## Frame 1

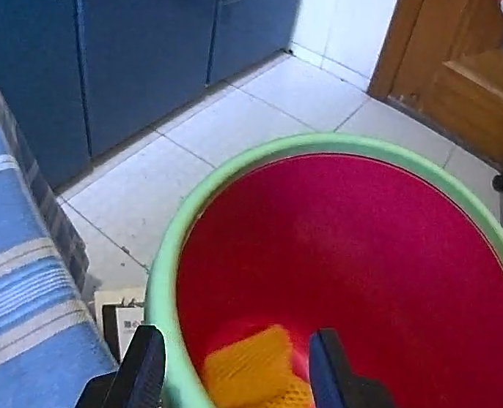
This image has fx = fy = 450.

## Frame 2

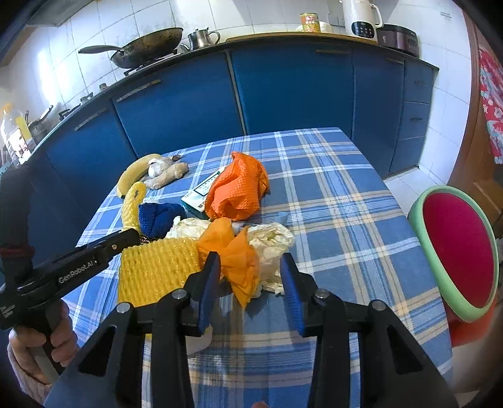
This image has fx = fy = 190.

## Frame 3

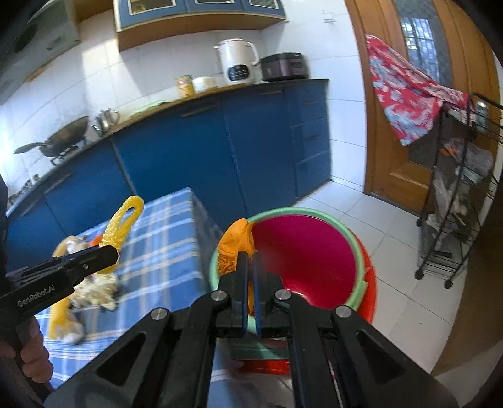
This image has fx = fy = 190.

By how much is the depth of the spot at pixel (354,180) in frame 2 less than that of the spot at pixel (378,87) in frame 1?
105 centimeters

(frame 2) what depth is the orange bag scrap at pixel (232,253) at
13 centimeters

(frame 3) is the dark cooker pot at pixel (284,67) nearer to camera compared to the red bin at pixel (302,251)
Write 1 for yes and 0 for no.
0

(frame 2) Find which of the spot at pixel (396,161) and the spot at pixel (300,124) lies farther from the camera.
the spot at pixel (396,161)

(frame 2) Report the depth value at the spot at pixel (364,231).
19 centimeters

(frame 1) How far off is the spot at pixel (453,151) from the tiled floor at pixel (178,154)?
77 centimeters

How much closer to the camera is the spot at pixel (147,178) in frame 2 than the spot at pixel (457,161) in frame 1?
80 centimeters

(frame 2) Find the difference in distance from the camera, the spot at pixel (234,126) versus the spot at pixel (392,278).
45 centimeters

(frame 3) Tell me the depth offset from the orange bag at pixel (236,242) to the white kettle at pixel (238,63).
65 centimeters

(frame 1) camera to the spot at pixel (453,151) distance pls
121 centimeters

